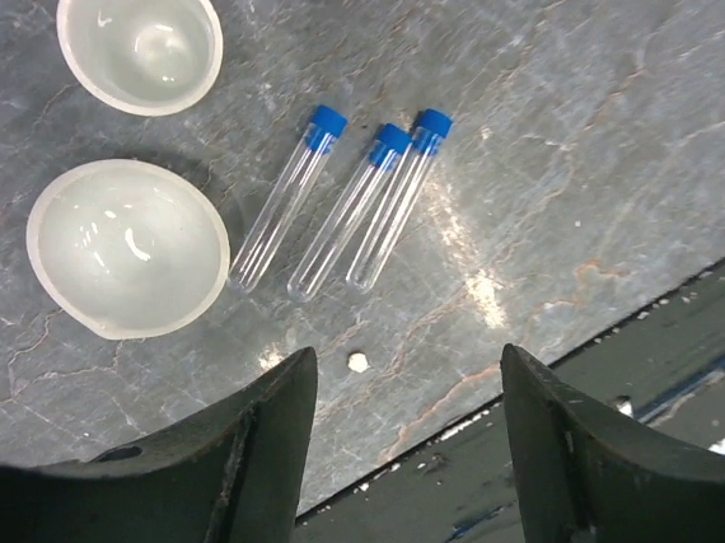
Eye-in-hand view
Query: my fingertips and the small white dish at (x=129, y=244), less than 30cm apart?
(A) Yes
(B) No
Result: (A) Yes
